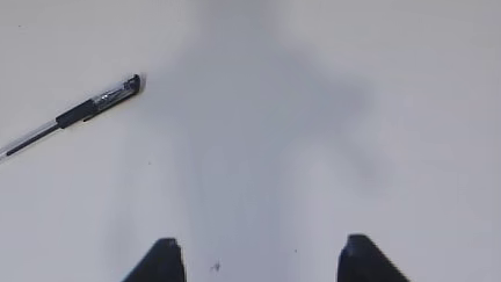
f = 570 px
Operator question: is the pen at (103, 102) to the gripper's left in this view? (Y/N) Y
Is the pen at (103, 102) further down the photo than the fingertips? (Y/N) N
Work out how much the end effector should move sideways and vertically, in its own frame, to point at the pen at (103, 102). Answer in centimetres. left by 10.7 centimetres; down by 7.9 centimetres
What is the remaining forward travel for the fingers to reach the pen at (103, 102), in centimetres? 29.4 centimetres
